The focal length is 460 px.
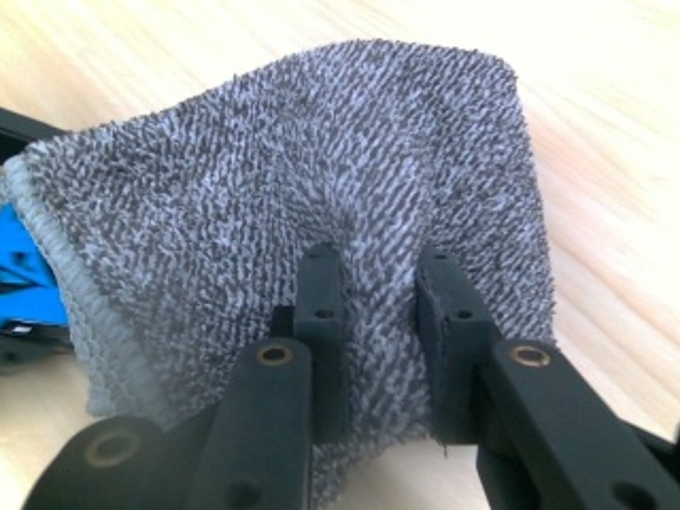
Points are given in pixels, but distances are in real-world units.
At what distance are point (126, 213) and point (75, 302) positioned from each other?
0.065 ft

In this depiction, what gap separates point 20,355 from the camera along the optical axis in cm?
13.2

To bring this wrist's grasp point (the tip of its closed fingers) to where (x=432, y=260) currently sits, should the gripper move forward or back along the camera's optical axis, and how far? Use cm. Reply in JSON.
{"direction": "back", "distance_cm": 2.6}

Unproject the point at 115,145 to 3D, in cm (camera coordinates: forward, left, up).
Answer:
(9.8, 4.8, 2.3)

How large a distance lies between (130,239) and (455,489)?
11.3 centimetres

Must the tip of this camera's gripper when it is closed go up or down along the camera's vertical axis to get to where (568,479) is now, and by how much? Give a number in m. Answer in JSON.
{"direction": "down", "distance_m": 0.017}

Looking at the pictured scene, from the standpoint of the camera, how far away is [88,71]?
0.678ft

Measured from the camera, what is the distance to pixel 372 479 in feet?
0.45

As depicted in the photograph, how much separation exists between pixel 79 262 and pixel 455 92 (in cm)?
9.3

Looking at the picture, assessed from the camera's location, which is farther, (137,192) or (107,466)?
(137,192)

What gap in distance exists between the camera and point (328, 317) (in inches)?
2.68

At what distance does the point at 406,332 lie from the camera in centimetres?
8.2

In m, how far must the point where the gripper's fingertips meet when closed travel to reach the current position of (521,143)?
0.05

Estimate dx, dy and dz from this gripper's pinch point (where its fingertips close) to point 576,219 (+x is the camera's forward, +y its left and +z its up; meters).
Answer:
(0.057, -0.080, 0.019)

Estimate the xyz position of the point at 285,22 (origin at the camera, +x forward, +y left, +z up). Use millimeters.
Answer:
(215, 25, 109)

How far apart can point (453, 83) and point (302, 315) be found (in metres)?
0.08

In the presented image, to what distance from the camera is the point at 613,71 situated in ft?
0.65

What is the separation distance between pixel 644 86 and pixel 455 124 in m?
0.14

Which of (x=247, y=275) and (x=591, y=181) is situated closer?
(x=247, y=275)

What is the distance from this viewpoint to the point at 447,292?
0.08 m

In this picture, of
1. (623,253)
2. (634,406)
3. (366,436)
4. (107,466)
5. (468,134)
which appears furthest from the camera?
(623,253)

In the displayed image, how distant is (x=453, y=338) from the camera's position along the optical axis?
2.79 inches

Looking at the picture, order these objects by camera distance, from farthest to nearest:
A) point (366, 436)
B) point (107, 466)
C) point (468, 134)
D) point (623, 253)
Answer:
1. point (623, 253)
2. point (468, 134)
3. point (366, 436)
4. point (107, 466)

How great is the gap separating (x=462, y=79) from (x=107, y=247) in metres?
0.09

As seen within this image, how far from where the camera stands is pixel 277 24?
0.21 meters

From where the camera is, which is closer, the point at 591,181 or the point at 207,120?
the point at 207,120

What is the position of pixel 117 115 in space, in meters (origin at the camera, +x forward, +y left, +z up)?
(0.195, 0.095, 0.060)
